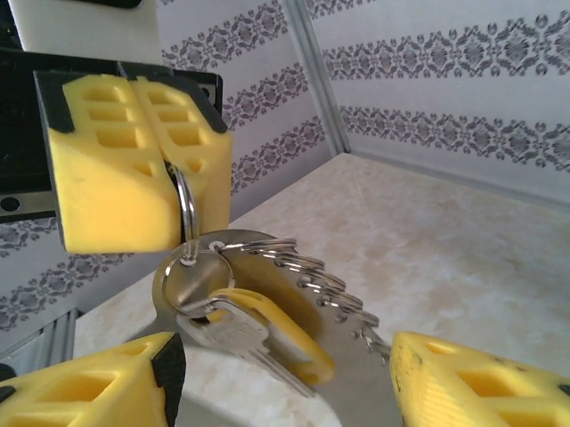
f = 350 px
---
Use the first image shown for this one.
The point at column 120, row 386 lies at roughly 64 mm from the camera.
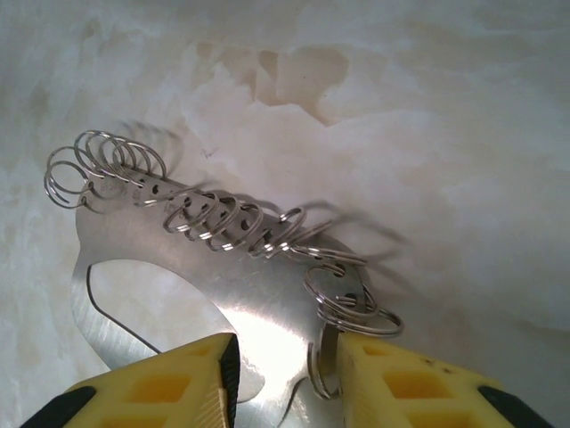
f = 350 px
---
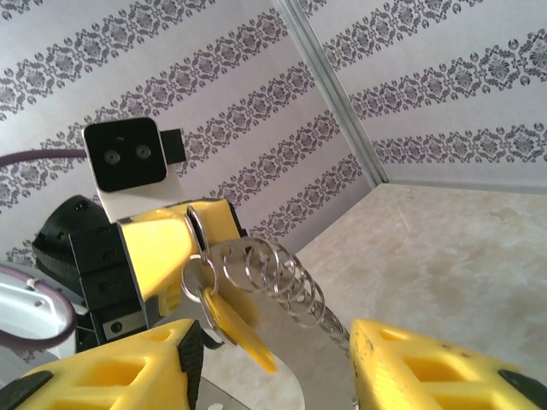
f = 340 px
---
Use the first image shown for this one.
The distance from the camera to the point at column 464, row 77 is 524 mm.
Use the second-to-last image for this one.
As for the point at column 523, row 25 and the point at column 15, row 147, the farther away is the point at column 15, row 147.
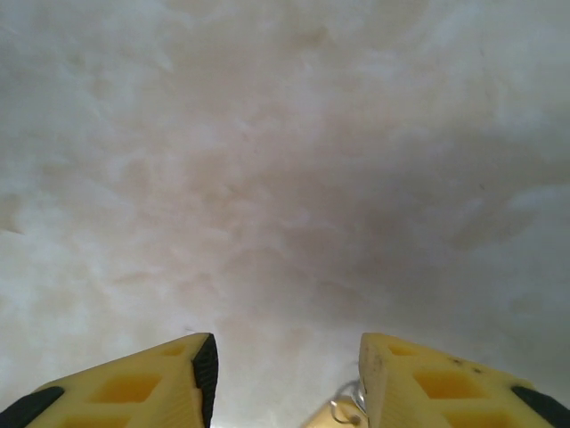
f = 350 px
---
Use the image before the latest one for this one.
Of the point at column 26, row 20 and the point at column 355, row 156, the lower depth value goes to the point at column 26, row 20.
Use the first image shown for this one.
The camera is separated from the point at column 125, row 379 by 67 mm.
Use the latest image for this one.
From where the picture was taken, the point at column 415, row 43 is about 150 mm away.
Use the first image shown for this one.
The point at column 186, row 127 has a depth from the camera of 107 mm.
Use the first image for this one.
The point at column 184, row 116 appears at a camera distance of 114 mm.
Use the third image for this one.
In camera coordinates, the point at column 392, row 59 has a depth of 655 mm.
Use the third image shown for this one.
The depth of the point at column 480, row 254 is 495 mm.
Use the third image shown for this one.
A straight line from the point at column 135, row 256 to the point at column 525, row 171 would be 656 mm long.
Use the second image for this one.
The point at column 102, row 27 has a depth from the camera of 195 mm.
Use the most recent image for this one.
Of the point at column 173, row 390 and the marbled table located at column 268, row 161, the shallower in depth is the point at column 173, row 390.
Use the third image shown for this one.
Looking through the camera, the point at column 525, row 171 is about 570 mm away.
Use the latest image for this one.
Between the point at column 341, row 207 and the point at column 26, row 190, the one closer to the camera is the point at column 341, row 207.
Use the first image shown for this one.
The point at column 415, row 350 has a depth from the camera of 78 mm.
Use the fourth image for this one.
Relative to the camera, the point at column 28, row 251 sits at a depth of 208 mm.
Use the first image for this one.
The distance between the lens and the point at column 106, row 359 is 75 mm.
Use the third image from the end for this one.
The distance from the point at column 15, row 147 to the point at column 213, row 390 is 229 mm.
